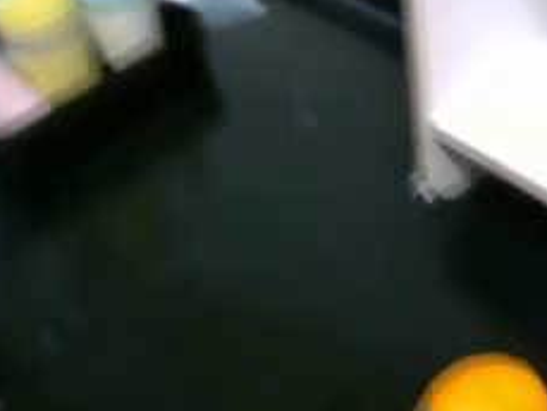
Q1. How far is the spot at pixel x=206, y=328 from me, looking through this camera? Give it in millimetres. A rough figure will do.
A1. 584 millimetres

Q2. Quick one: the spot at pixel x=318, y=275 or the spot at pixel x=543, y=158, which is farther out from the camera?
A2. the spot at pixel x=318, y=275

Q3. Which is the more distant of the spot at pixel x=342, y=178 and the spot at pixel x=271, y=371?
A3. the spot at pixel x=342, y=178

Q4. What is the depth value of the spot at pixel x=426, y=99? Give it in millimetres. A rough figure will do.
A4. 580 millimetres

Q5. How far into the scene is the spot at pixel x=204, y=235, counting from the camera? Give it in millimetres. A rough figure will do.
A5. 662 millimetres

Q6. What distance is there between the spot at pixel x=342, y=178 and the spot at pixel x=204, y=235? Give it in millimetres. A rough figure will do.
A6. 134 millimetres

